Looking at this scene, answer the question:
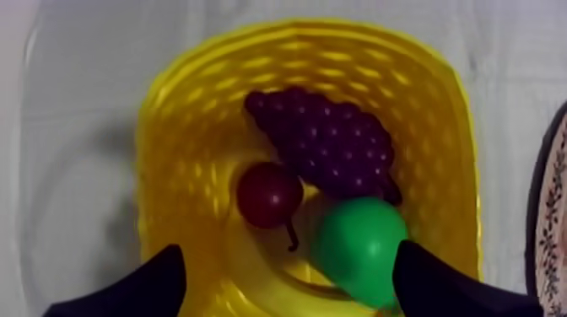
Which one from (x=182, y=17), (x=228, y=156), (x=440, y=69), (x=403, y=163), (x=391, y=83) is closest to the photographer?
(x=440, y=69)

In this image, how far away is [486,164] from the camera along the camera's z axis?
0.27 meters

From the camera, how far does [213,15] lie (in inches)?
11.54

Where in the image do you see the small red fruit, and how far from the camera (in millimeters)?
(268, 194), 237 millimeters

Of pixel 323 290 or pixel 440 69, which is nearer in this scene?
pixel 440 69

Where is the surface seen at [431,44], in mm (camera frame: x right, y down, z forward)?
(145, -115, 281)

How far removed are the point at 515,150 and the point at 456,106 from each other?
6.40 inches

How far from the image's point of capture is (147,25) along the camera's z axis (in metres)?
0.30

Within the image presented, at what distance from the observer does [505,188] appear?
0.27 metres

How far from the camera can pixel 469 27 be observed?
28.1 centimetres

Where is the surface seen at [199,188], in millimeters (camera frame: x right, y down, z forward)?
(-63, 20, 242)

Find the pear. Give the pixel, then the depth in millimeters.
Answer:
(359, 245), 214 millimeters

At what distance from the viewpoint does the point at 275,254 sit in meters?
0.26

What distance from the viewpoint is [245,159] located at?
10.40 inches

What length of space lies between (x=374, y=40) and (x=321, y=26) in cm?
3.4

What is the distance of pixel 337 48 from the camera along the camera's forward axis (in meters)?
0.20

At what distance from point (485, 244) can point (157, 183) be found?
11.54 inches

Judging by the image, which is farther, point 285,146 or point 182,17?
point 182,17

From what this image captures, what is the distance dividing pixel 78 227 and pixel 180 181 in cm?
17.6
